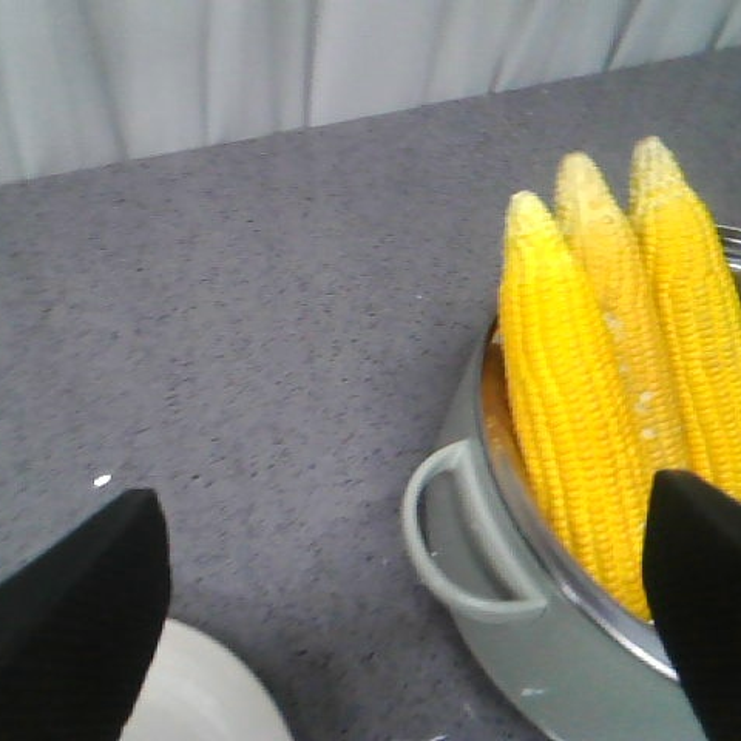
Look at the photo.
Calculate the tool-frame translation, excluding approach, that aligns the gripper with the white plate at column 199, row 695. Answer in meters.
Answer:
left by 0.088 m, down by 0.201 m
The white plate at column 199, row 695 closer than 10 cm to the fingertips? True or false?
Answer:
false
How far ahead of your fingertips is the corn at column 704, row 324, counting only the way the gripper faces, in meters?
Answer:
0.225 m
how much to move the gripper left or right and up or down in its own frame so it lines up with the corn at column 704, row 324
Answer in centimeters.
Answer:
right by 14.1 cm, down by 5.2 cm
